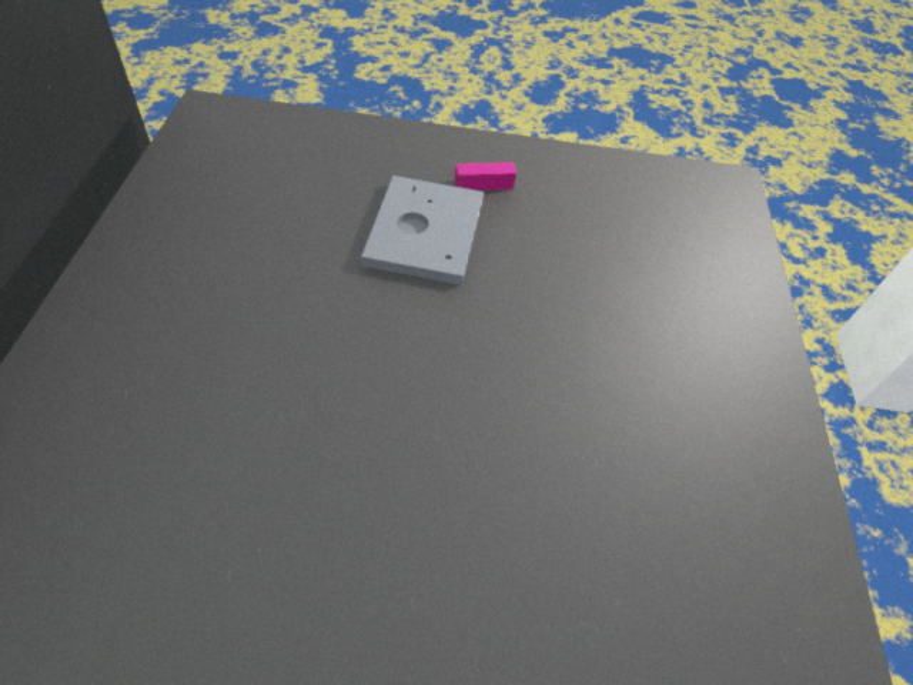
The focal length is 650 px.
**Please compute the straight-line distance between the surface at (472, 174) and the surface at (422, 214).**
10.0 cm

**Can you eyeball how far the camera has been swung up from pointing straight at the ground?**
37 deg

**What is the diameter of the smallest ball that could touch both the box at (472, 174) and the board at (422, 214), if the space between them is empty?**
1.2 cm

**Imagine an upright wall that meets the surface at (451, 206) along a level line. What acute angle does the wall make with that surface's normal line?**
0 deg

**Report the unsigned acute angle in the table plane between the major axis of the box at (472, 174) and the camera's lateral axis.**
8 deg

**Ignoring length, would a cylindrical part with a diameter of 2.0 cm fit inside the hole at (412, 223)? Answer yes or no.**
Yes

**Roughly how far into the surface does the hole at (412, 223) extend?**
1.2 cm

